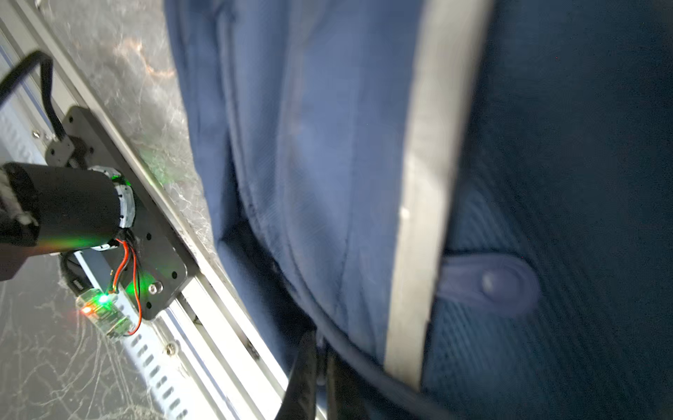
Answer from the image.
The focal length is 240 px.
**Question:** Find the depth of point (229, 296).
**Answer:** 193 mm

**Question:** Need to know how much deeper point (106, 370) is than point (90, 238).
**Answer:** 45 mm

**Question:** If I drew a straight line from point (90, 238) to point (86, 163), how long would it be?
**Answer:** 81 mm

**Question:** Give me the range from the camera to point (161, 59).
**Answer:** 204 mm

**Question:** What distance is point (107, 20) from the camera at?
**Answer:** 221 mm

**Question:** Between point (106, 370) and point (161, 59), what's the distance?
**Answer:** 281 mm

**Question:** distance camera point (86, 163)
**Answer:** 220 mm

